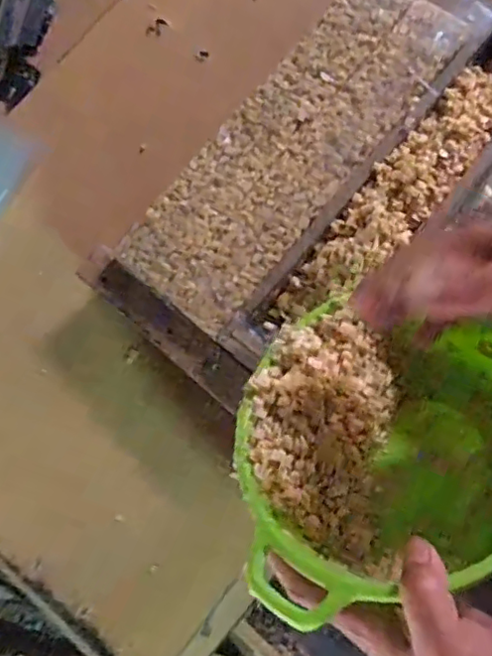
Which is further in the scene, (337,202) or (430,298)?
(337,202)

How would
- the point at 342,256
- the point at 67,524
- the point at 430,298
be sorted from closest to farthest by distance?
the point at 430,298, the point at 342,256, the point at 67,524

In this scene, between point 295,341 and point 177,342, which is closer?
point 295,341

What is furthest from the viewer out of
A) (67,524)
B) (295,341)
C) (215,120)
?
(215,120)

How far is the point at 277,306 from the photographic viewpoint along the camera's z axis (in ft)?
1.725

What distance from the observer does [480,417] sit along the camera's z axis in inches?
16.54

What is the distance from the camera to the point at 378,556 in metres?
0.394

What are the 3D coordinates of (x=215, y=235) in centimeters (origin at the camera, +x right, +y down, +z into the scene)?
(-2.0, -8.6, 51.9)

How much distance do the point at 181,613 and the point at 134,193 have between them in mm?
441

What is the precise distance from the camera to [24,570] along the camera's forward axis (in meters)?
0.605

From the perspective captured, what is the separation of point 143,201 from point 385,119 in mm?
312

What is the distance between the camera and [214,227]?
52.0 centimetres

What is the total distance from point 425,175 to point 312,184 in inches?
3.94

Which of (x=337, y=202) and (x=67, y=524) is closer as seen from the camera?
(x=337, y=202)

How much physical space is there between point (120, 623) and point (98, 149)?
1.615 feet

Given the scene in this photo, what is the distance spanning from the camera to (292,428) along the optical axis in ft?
1.279

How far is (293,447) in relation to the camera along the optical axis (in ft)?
1.253

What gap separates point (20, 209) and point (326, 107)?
37.9 centimetres

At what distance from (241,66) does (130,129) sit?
148mm

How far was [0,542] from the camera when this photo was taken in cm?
61.6

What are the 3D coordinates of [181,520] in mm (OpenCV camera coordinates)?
(-52, 179, 588)

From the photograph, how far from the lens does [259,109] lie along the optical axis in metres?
0.527

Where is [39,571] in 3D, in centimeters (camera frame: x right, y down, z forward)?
(-17.9, 21.9, 60.1)
